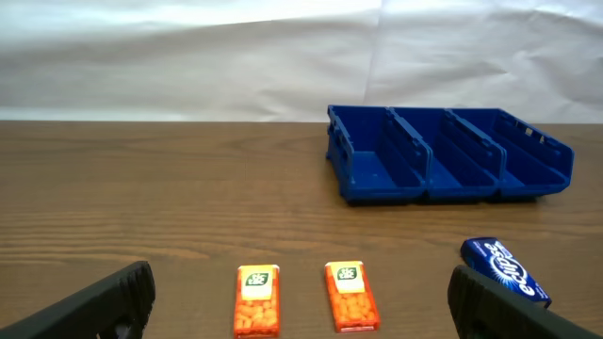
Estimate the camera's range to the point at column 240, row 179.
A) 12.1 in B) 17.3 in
B

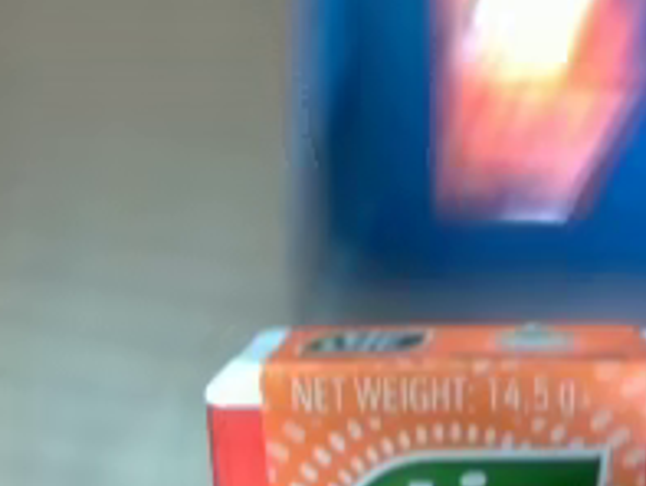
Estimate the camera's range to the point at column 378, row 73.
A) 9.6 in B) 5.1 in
A

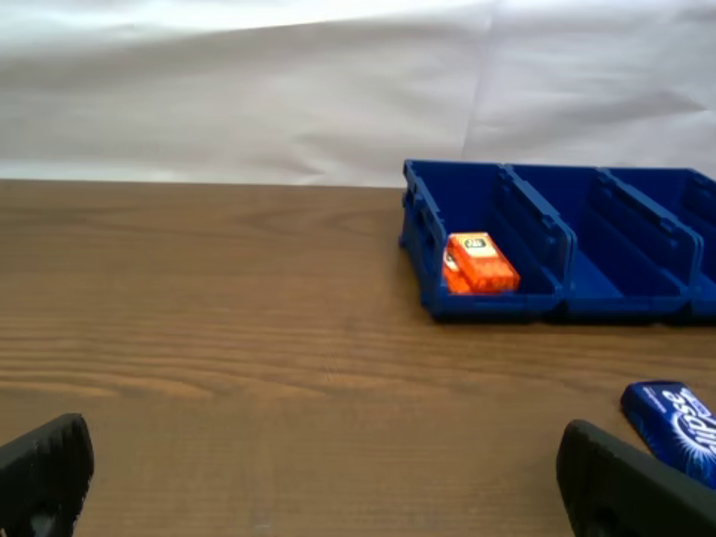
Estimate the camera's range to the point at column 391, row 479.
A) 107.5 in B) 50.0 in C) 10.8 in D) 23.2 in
C

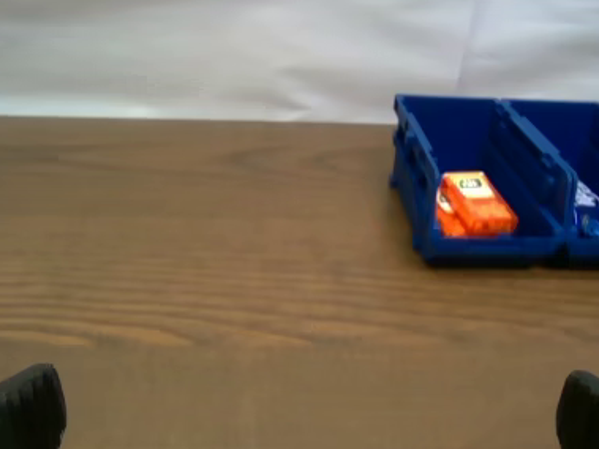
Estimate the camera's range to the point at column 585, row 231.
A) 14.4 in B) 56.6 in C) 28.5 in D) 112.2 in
A

